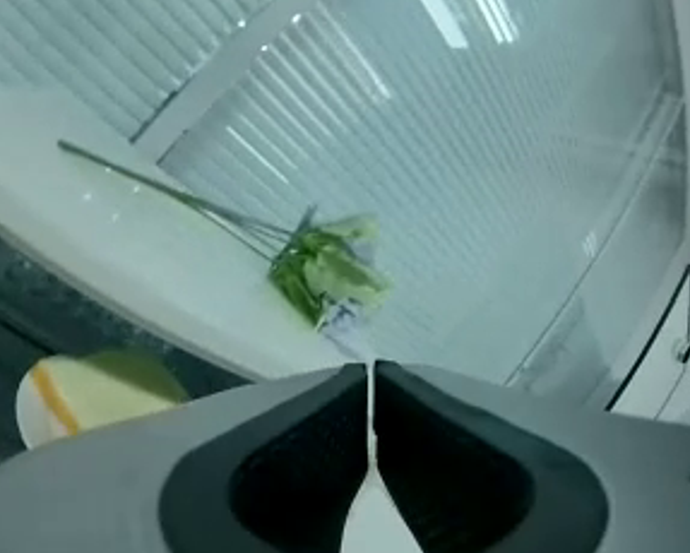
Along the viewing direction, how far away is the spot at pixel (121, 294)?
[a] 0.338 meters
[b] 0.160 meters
b
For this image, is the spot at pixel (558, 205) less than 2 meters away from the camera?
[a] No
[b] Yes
b
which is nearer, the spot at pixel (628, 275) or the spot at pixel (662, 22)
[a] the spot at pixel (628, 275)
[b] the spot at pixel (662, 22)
b
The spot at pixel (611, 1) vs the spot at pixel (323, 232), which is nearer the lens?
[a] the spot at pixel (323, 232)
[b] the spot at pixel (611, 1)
a
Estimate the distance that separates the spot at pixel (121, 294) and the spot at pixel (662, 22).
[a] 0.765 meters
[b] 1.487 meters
b
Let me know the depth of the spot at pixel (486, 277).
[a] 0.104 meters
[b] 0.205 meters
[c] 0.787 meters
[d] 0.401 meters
c
